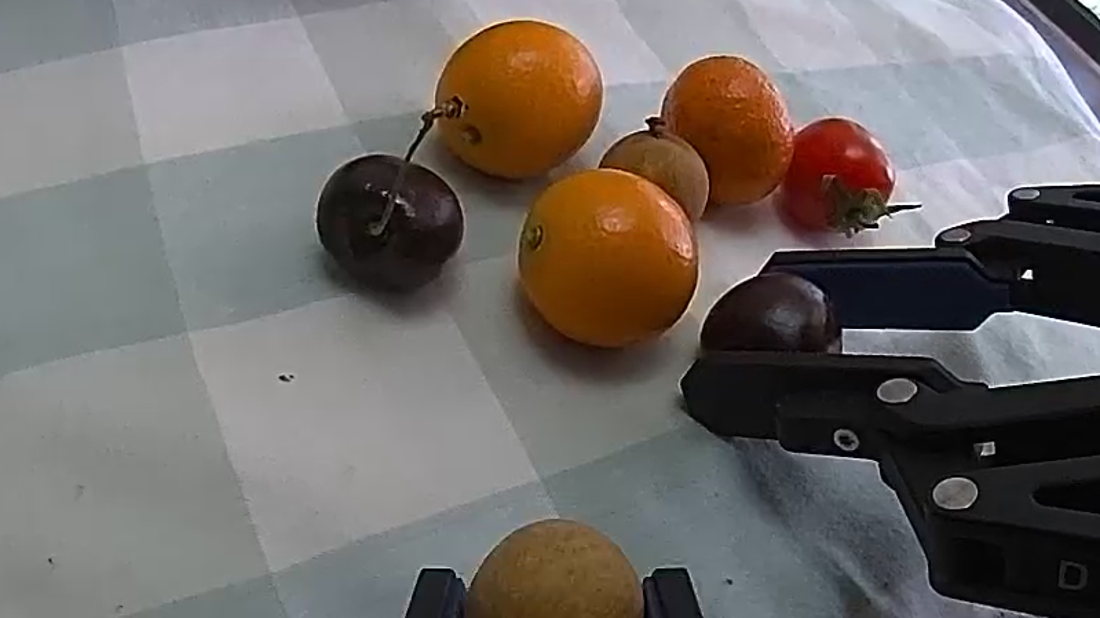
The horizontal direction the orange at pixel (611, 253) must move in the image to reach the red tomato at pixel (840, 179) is right.
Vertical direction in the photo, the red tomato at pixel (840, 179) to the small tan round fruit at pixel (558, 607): down.
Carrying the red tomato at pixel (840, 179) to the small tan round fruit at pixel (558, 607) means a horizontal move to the left in the frame.
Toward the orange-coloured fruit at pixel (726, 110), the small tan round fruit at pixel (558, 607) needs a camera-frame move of 1.7 inches right, 3.7 inches up and 3.6 inches forward.
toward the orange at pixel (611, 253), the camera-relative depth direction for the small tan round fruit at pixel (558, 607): farther
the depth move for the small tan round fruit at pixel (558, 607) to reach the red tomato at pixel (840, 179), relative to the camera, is farther
